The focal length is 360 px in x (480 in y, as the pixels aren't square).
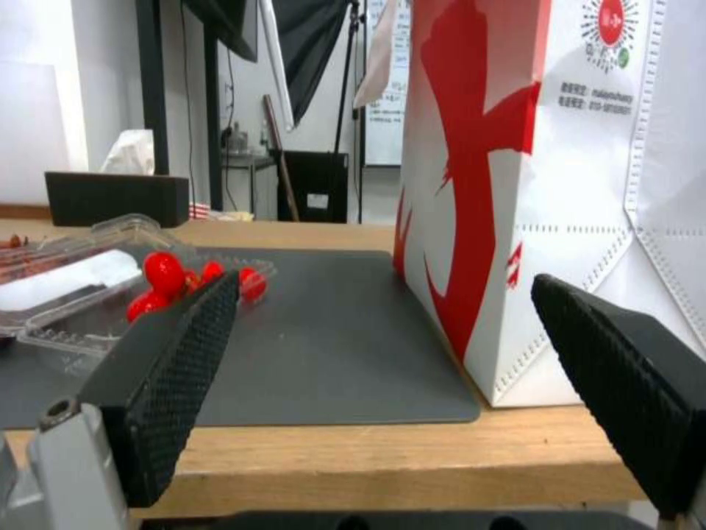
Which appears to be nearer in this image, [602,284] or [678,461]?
[678,461]

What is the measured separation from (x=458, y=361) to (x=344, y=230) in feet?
1.69

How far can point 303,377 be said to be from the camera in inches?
10.67

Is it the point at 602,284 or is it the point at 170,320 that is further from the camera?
the point at 602,284

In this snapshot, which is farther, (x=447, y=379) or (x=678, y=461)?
(x=447, y=379)

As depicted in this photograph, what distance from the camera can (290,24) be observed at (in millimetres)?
1297

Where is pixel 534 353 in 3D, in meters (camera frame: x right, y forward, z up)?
(0.119, 0.237, -0.043)

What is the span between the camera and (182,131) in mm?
1115

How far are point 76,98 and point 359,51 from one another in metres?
2.14

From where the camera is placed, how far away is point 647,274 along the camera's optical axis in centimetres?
24.5

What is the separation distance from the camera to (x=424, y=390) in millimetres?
262

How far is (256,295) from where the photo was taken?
387 mm

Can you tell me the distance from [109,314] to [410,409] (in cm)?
28.5

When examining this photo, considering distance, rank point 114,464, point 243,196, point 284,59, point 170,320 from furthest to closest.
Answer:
point 243,196, point 284,59, point 170,320, point 114,464

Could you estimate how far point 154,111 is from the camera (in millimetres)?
892

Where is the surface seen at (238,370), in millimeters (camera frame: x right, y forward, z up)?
(-90, 276, -60)

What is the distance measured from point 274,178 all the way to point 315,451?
269.1 centimetres

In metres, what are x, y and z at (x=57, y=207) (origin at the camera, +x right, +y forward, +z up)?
(-0.568, 0.678, 0.087)

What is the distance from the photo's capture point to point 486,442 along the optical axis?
0.22 m

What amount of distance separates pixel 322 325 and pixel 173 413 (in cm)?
27.2

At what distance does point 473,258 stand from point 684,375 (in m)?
0.19

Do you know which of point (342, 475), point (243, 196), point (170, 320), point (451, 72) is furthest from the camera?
point (243, 196)

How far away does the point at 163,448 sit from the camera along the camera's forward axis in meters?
0.07
